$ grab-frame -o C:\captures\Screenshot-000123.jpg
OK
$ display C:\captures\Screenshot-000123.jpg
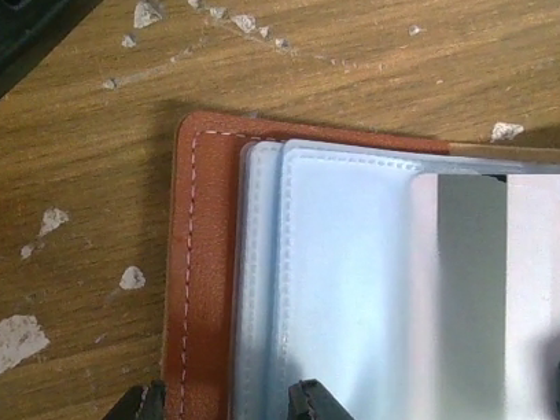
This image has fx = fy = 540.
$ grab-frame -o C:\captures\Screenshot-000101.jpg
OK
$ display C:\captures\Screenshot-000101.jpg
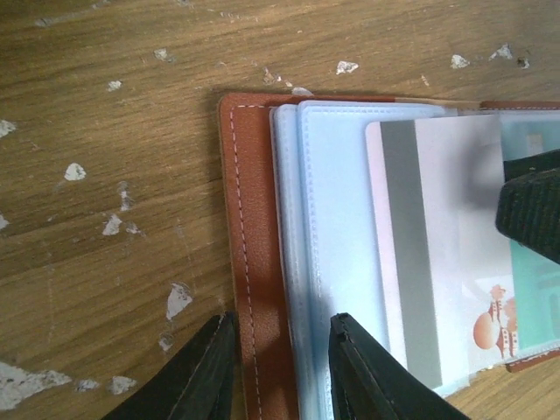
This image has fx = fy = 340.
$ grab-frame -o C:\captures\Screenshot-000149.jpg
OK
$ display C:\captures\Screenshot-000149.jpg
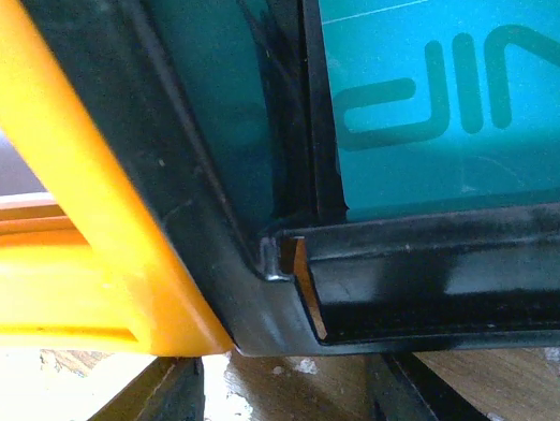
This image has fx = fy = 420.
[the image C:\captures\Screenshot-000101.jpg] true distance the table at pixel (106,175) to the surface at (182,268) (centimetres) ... 3.1
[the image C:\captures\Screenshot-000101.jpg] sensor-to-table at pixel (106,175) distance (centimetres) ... 8.8
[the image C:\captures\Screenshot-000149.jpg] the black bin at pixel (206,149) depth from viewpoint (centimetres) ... 4.8
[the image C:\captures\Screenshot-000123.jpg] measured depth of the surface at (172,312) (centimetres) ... 9.7
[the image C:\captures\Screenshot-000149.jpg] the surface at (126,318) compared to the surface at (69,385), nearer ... surface at (126,318)
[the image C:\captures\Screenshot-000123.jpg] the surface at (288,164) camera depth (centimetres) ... 9.6
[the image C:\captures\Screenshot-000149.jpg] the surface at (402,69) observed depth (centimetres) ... 8.9
